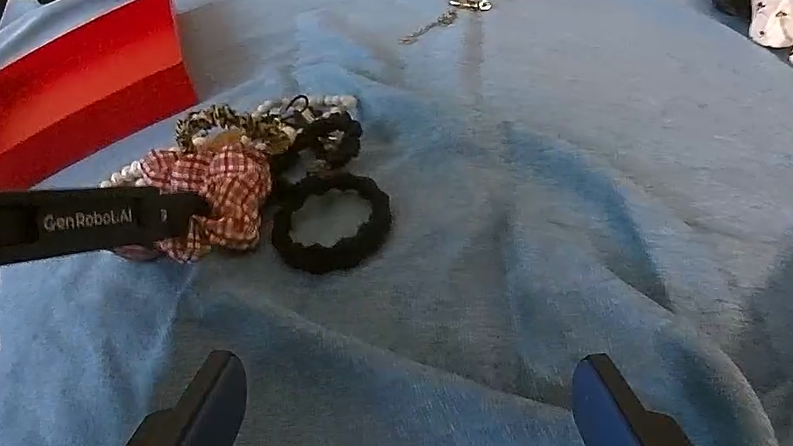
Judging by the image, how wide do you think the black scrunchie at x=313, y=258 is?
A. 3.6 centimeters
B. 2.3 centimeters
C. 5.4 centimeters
C
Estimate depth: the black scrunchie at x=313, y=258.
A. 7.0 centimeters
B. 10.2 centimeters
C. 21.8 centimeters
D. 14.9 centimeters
C
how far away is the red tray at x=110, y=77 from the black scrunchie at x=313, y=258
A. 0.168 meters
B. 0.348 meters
B
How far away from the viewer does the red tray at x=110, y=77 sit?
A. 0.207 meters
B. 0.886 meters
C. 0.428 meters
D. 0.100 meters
C
